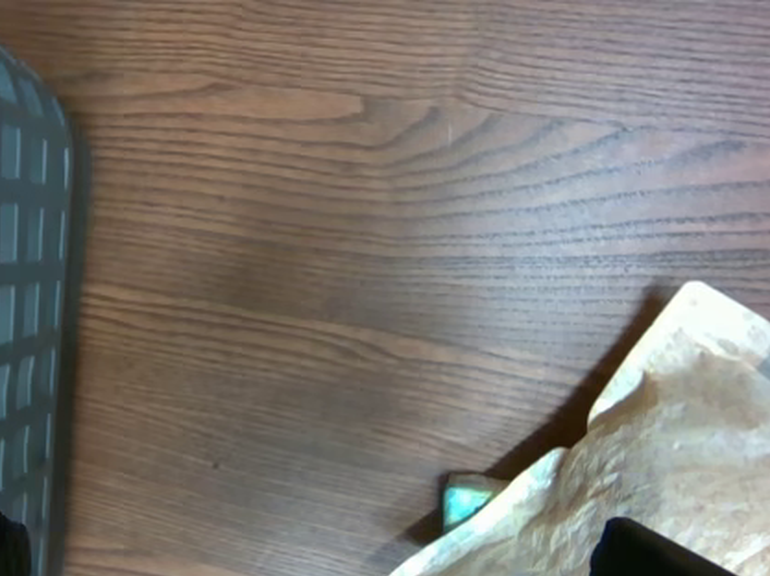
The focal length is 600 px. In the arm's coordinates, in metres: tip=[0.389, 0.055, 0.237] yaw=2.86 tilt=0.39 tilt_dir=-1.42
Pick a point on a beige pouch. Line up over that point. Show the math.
Beige pouch: pixel (733, 451)
Spot straight below the gripper: (376, 352)
Error right in the picture ≈ 0.147 m
Error up in the picture ≈ -0.024 m
Picture right, in the arm's axes = (cos(yaw), sin(yaw)) = (cos(2.86), sin(2.86)) = (-0.961, 0.278)
Picture up, in the arm's axes = (-sin(yaw), cos(yaw)) = (-0.278, -0.961)
Move = error right * picture right + error up * picture up = 0.147 * (-0.961, 0.278) + (-0.024) * (-0.278, -0.961) = (-0.135, 0.064) m
Goal = tip + move = (0.389, 0.055) + (-0.135, 0.064) = (0.254, 0.119) m
Length of the move = sqrt((-0.135)^2 + 0.064^2) = 0.149 m
Lined up before moving (within 0.02 m)? 0.149 >= 0.02, so no
